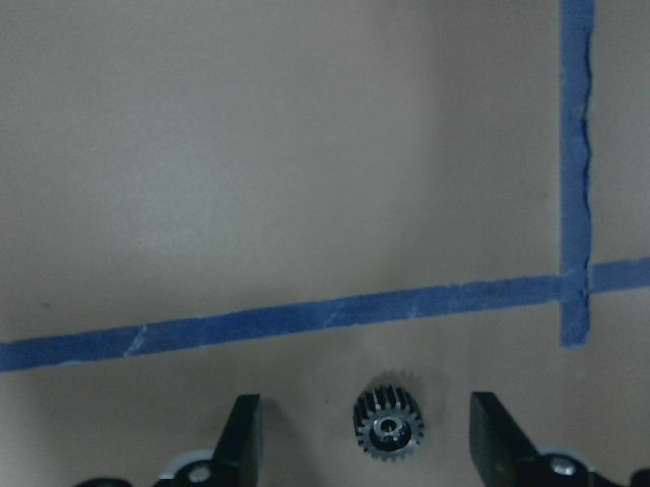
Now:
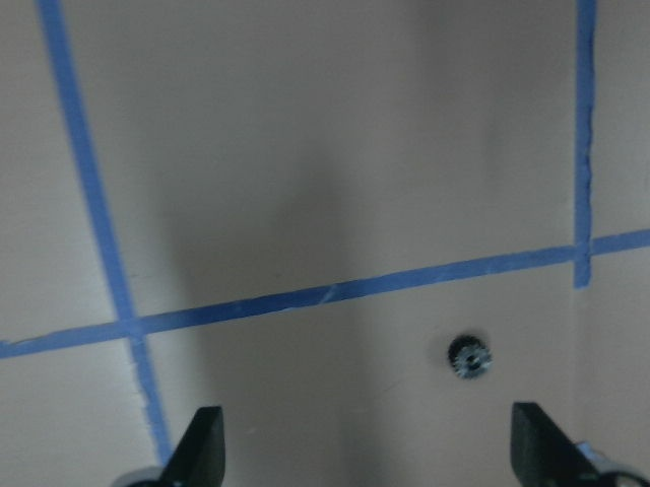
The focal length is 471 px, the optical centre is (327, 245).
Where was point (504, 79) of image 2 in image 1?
out of view
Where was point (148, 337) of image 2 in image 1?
out of view
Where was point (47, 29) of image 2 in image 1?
out of view
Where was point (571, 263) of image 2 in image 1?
[555, 304]
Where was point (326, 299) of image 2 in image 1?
[134, 349]
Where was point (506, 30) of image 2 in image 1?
out of view
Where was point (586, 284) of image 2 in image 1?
[582, 341]
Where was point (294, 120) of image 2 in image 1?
[58, 35]
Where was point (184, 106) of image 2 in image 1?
out of view
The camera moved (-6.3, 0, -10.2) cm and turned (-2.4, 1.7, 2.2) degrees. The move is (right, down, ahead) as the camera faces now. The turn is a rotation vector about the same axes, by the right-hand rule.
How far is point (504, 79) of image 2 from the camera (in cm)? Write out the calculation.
Match in image 1: out of view, so can't triangulate
Depth ≈ 22.8 cm
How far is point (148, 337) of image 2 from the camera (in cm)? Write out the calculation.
Match in image 1: out of view, so can't triangulate
Depth ≈ 24.7 cm
